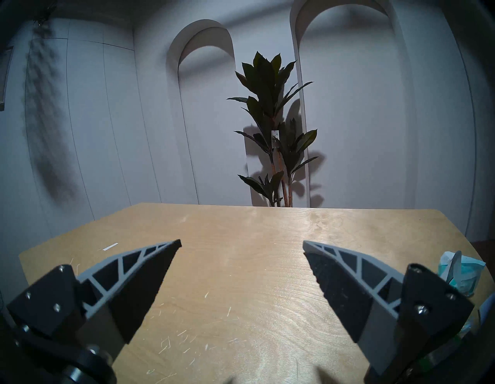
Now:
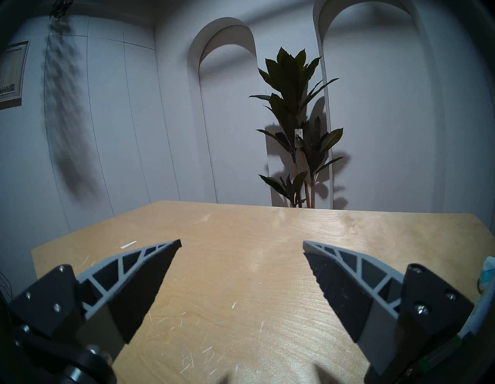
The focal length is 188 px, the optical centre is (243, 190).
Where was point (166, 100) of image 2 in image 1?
[145, 101]
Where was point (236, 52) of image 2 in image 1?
[214, 54]
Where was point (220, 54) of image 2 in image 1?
[199, 56]
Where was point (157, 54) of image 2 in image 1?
[136, 56]
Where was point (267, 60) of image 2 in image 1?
[243, 64]
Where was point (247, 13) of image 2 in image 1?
[226, 15]
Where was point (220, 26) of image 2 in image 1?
[199, 27]
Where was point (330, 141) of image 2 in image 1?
[305, 142]
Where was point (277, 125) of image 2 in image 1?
[255, 126]
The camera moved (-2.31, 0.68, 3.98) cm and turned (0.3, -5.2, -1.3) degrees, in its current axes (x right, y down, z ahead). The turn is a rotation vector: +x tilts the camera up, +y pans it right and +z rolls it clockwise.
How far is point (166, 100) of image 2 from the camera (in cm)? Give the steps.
In image 1: (145, 101)
Lens distortion: too large to triangulate
Depth ≈ 201.7 cm
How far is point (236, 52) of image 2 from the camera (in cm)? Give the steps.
In image 1: (214, 54)
Lens distortion: too large to triangulate
Depth ≈ 169.9 cm
